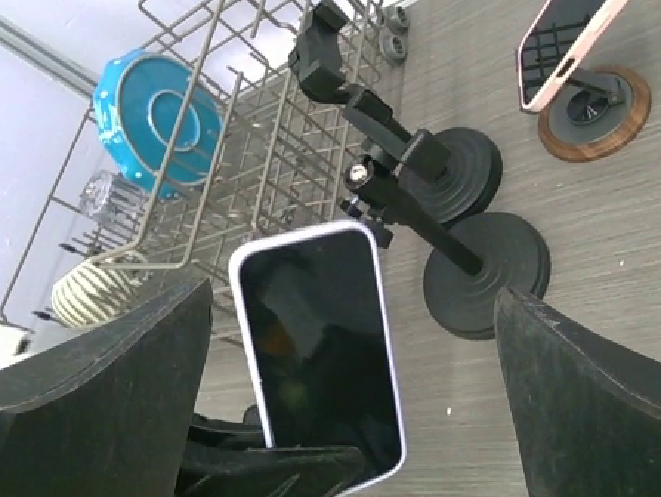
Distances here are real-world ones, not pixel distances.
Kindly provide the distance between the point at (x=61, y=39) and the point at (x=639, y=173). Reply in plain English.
Around 0.862 meters, point to point.
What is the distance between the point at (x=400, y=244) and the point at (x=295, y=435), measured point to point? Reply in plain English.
About 0.289 meters.
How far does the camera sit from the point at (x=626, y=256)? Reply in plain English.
Roughly 0.407 meters from the viewpoint.
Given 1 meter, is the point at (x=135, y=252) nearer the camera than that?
Yep.
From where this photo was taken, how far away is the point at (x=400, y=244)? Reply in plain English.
It's roughly 0.561 meters from the lens.
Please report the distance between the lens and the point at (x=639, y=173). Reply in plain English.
0.426 meters, roughly.
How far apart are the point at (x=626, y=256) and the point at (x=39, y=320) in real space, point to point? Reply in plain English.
Just about 0.788 meters.
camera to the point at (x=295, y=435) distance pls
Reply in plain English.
About 0.304 meters from the camera.
